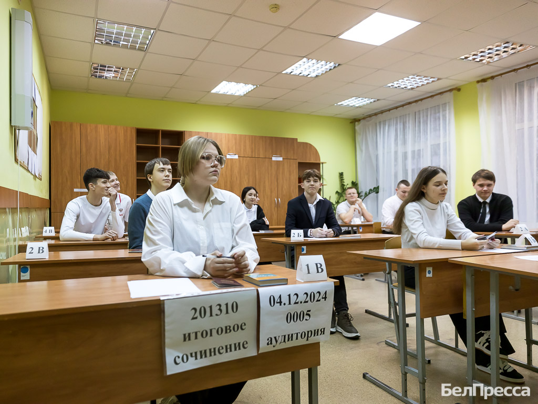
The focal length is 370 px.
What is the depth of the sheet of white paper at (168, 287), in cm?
134.4
